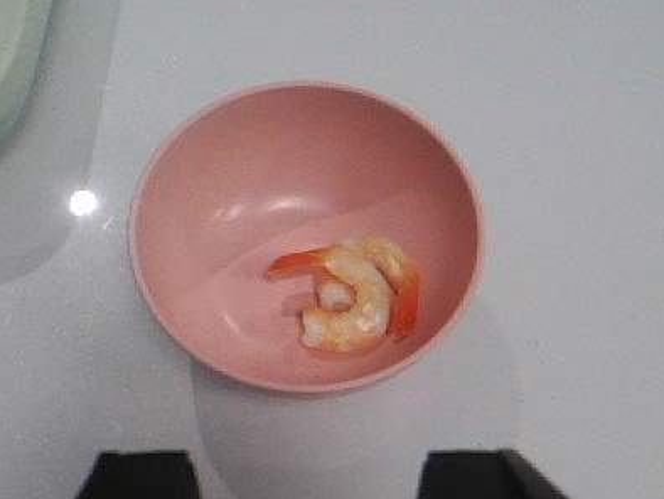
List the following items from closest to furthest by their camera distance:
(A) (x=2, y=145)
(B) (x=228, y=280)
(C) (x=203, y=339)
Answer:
(C) (x=203, y=339), (B) (x=228, y=280), (A) (x=2, y=145)

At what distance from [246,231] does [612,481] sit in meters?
0.183

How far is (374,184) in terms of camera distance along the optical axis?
36.5cm

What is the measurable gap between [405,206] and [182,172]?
0.095 m

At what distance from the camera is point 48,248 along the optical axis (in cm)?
37.1

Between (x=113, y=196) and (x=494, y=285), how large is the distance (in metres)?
0.180

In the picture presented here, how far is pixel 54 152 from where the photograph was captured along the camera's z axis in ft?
1.295

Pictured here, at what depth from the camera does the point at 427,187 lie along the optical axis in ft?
1.136

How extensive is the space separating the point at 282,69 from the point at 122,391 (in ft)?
0.603

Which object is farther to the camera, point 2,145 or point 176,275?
point 2,145

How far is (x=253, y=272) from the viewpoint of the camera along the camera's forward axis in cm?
36.1

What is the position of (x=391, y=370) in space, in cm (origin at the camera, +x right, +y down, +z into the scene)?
(2.1, 4.2, 28.9)

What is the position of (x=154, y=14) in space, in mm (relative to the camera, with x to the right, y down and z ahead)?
(-93, -123, 438)

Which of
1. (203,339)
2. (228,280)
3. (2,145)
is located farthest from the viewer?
(2,145)

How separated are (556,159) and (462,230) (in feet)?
0.339

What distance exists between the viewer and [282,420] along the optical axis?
339 millimetres

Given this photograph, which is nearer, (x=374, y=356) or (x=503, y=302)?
(x=374, y=356)

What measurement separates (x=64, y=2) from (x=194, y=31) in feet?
0.232

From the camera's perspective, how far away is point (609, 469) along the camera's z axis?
1.106 ft

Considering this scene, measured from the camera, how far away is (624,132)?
417 millimetres

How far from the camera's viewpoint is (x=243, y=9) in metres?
0.444

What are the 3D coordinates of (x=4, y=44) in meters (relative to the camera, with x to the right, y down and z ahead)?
(-0.138, -0.086, 0.348)

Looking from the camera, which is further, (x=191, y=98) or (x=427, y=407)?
(x=191, y=98)
